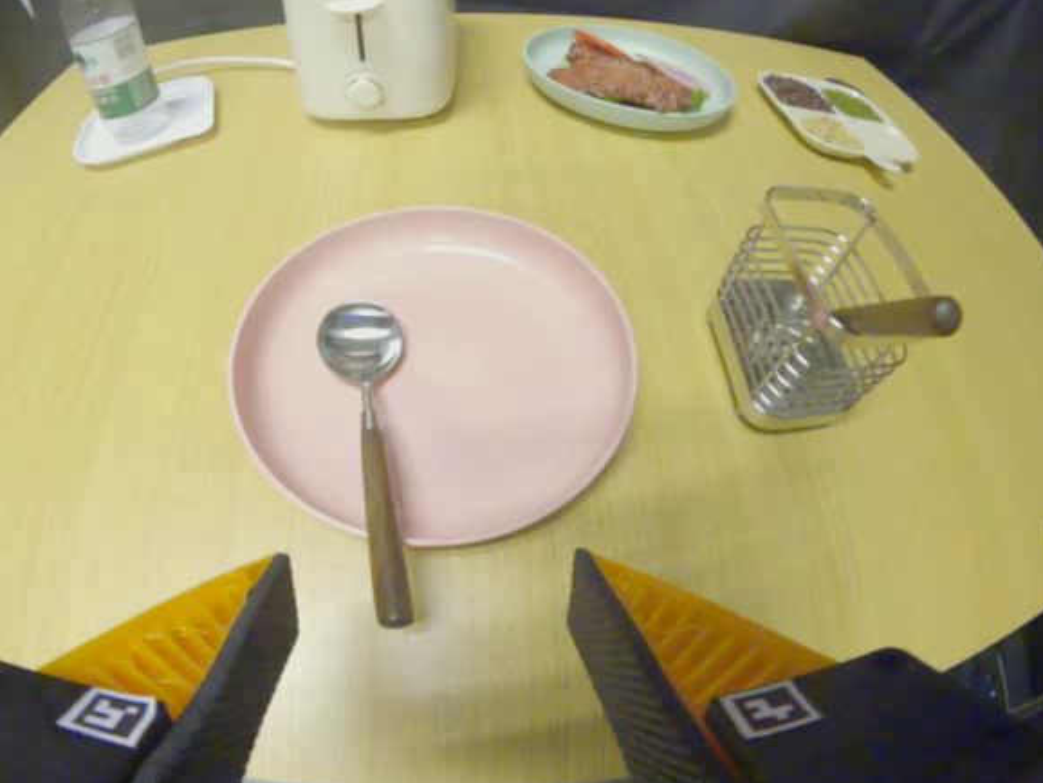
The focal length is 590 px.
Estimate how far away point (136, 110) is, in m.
0.422
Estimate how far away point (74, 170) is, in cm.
43.7
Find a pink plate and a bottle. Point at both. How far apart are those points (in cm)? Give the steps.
Pink plate: at (507, 392), depth ~ 29.9 cm
Bottle: at (98, 9), depth ~ 33.4 cm
Offset across the image ~ 44.7 cm
Depth offset = 33.4 - 29.9 = 3.5 cm
Straight-line distance = sqrt(offset across the image**2 + depth offset**2) = sqrt(44.7**2 + 3.5**2) = 44.8 cm
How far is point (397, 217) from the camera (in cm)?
34.7
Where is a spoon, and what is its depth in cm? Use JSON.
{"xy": [354, 329], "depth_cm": 31.5}
